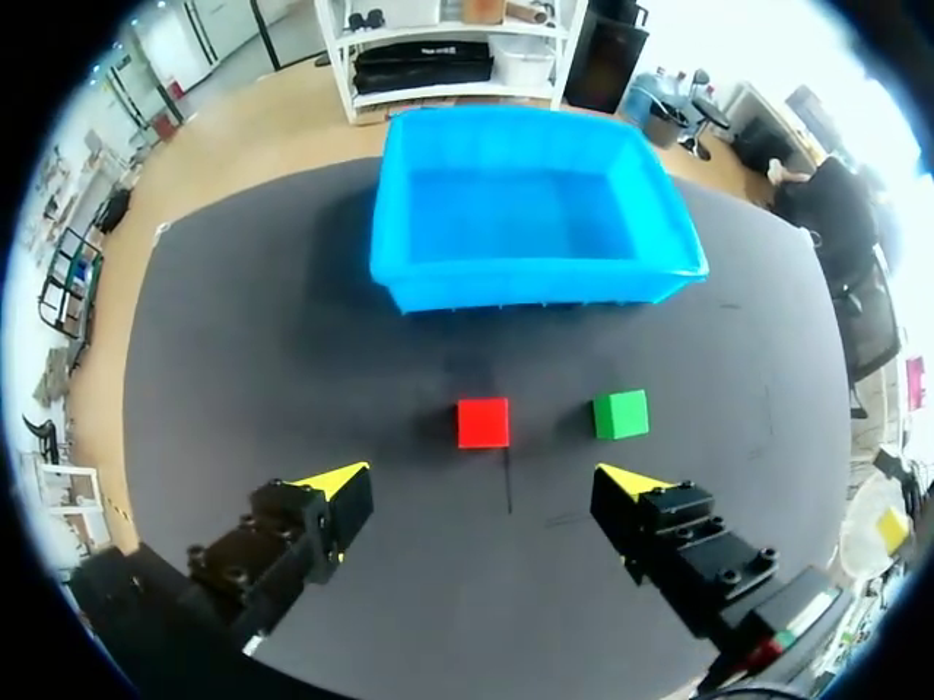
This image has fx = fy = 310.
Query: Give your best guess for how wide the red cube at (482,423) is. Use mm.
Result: approximately 32 mm
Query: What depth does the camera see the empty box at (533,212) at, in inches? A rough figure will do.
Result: approximately 10 in
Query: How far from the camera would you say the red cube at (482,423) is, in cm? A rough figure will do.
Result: approximately 18 cm
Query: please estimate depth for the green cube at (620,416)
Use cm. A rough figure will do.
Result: approximately 19 cm
